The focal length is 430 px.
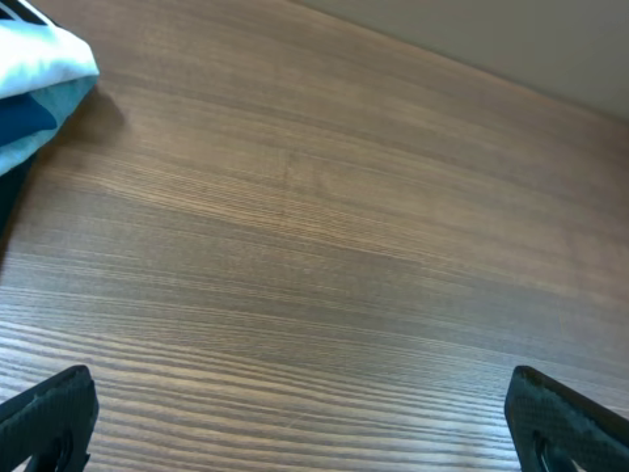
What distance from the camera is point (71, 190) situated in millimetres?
345

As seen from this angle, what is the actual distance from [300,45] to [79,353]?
0.441 metres

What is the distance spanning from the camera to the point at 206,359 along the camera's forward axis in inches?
12.47

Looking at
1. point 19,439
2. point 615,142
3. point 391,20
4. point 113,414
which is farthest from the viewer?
point 615,142

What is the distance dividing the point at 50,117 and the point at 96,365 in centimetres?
18.7

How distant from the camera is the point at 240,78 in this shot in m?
0.480

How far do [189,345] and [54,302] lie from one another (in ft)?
0.330

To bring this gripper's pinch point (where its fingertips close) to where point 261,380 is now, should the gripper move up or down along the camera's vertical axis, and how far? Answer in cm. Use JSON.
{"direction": "down", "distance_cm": 7.6}

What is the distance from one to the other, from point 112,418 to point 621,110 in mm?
875

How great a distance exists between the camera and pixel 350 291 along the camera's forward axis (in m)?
0.390

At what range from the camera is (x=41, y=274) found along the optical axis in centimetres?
30.5

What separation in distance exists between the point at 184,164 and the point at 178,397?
0.208 m

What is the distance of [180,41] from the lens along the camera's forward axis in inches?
18.74

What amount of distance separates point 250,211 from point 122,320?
0.479 feet

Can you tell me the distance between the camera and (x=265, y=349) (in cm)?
33.6

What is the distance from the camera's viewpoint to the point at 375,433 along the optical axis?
0.334 meters

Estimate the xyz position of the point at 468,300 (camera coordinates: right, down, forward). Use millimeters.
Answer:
(155, 66, 432)

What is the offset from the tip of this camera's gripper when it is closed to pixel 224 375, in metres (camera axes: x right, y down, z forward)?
(-0.064, 0.070, 0.220)

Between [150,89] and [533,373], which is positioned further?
[150,89]

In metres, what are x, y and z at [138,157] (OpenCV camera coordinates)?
(-0.160, -0.071, 0.383)

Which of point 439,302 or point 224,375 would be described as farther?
point 439,302

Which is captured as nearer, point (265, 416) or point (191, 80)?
point (265, 416)

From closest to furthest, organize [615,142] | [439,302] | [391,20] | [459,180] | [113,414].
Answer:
[113,414] → [439,302] → [459,180] → [391,20] → [615,142]

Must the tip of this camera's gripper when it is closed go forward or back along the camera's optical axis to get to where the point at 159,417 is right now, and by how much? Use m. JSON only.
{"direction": "forward", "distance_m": 0.192}

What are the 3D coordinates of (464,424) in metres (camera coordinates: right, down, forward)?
(0.128, 0.161, 0.364)

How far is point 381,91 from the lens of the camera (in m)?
0.558

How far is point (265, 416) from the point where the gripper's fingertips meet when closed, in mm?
240
